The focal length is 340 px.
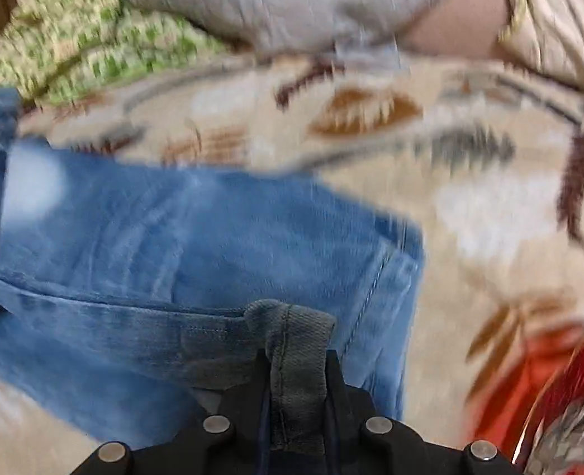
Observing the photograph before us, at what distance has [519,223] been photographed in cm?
22.5

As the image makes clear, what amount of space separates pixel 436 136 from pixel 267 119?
0.560 ft

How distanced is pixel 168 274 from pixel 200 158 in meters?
0.181

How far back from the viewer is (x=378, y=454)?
2.60 inches

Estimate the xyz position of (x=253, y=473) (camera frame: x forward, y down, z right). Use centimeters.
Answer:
(6.2, 5.1, -0.9)

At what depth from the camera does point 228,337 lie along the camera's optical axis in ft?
0.408

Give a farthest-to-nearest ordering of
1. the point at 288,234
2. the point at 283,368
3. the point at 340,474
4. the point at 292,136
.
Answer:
1. the point at 292,136
2. the point at 288,234
3. the point at 283,368
4. the point at 340,474

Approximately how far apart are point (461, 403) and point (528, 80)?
48.9 cm

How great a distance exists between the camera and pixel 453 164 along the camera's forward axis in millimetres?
270

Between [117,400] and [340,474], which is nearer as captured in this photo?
[340,474]

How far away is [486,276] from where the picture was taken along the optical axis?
0.199 meters

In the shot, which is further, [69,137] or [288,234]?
[69,137]

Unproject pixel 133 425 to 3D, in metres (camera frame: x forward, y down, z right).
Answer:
(0.139, 0.092, -0.080)

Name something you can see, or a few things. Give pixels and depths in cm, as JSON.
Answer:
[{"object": "jeans", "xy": [197, 241], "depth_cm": 15.9}]

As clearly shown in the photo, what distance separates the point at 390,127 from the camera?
312 millimetres

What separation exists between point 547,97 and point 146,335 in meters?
0.540

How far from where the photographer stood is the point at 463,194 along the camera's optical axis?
248 millimetres

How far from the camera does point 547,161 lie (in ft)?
0.876
